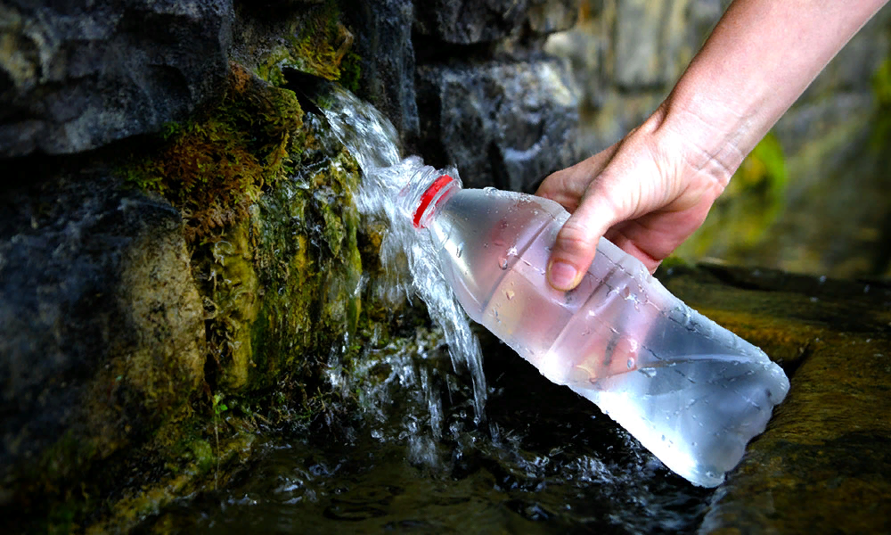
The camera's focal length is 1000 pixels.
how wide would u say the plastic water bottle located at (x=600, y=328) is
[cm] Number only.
7.3
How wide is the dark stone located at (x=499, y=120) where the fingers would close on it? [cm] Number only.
10.3
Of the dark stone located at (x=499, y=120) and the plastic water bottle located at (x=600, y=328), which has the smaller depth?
plastic water bottle
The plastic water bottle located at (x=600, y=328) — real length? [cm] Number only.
21.7
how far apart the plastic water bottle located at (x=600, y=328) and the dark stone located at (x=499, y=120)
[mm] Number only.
207
